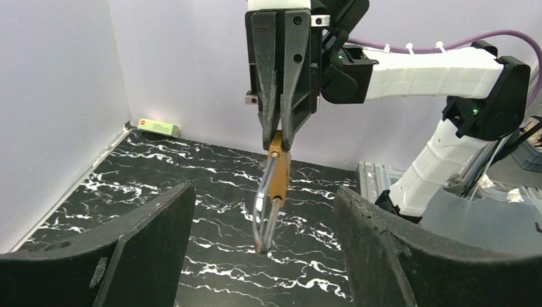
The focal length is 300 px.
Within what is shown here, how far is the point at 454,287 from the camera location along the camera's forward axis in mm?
62

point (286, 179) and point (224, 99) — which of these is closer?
point (286, 179)

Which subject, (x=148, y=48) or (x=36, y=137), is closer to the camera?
(x=36, y=137)

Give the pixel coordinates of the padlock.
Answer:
(278, 178)

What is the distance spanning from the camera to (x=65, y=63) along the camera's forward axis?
0.667 meters

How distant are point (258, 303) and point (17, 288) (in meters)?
0.577

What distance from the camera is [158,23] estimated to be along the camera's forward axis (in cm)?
76.0

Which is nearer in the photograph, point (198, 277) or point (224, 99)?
point (198, 277)

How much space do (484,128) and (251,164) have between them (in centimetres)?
57.2

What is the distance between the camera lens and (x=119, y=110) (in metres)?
0.905

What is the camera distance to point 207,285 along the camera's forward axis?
22.73 inches

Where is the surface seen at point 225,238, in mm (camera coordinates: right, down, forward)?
(-101, 189, 664)

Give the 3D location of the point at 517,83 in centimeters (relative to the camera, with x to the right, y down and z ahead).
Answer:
(32.4, -9.2, 39.3)

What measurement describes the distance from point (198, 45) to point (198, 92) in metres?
0.136

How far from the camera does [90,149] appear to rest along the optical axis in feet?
2.634

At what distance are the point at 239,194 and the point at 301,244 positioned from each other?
0.666 feet

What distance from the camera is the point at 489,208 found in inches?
32.53

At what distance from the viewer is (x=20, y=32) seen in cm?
55.1
